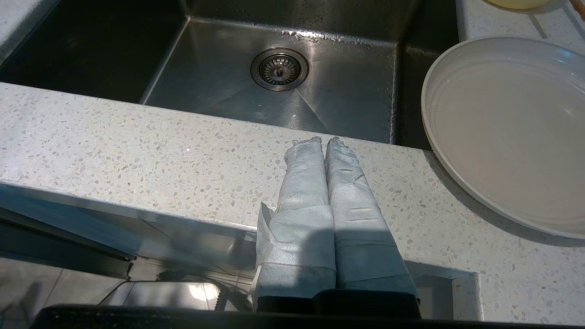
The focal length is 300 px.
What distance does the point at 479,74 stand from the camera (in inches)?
10.62

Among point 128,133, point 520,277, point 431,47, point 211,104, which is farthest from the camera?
point 211,104

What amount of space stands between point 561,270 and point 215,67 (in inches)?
22.97

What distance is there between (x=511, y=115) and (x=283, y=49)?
450mm

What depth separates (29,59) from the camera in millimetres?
360

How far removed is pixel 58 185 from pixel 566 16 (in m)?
0.533

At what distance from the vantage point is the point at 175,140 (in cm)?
26.6

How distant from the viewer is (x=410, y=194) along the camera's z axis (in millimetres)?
239

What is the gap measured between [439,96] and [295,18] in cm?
44.1

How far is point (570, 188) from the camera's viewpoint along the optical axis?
0.228 meters

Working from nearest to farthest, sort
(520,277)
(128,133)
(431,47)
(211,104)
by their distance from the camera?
1. (520,277)
2. (128,133)
3. (431,47)
4. (211,104)

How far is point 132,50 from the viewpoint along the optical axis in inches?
20.44

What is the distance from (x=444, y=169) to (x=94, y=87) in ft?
1.636

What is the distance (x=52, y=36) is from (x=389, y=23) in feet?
1.768

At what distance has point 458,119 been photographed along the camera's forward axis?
0.253 meters

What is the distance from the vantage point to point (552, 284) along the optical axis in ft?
0.667

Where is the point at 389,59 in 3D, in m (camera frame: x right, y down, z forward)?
(0.192, -0.209, 0.576)

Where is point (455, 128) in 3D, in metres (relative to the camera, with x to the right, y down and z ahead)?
(0.140, -0.032, 0.249)

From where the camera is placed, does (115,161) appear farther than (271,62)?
No

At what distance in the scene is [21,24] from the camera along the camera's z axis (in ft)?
1.146

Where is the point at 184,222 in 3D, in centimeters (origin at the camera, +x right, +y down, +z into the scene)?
(-8.7, 4.7, 24.1)

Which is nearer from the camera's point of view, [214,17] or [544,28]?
[544,28]

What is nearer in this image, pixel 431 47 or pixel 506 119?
pixel 506 119
